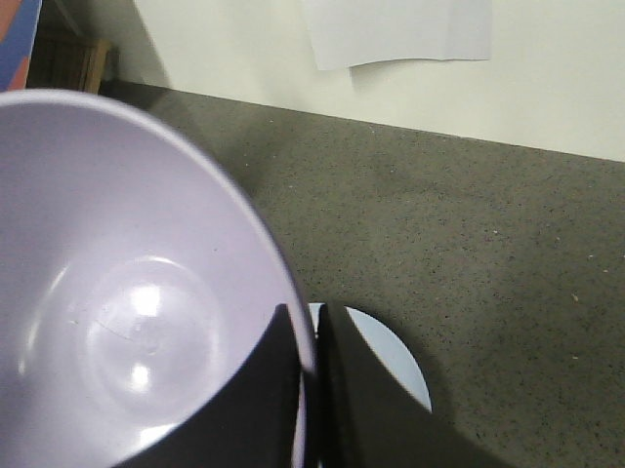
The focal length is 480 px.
How much distance separates the camera from point column 221, row 54? [centimetres] Leave out the unit.
Answer:
76
Nearer to camera: point column 252, row 112, or point column 297, row 415?
Answer:
point column 297, row 415
Does point column 442, row 296 sit beyond the 20 cm mark from the camera?
Answer:
yes
Depth reading at point column 279, row 120? [centimetres] Leave out the unit.
Answer:
75
